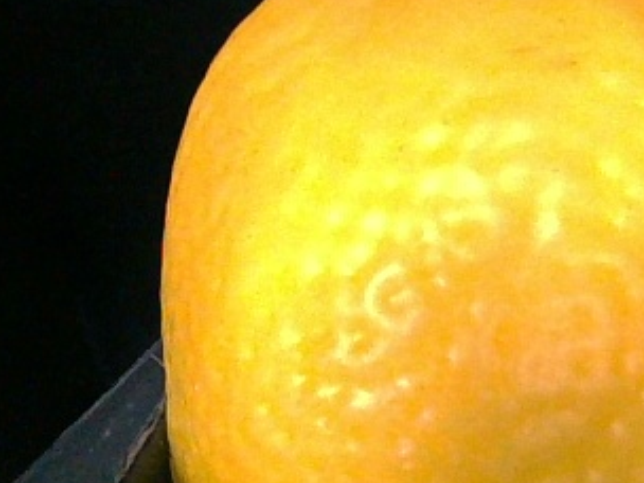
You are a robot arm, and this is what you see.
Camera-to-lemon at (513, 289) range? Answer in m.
Somewhere near 0.059 m.

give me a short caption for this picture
close-up of a shiny, bumpy yellow-orange fruit

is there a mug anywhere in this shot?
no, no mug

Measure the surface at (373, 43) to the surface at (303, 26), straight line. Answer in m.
Roughly 0.007 m in a straight line.

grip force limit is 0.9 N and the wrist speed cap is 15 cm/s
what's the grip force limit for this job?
0.9 N

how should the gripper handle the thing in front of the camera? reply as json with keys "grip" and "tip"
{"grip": "gentle but firm", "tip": "close slowly around the rounded sides so the skin doesn't get bruised"}

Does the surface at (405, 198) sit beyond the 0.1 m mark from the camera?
No

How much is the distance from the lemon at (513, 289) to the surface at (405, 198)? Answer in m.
Best guess: 0.010 m.

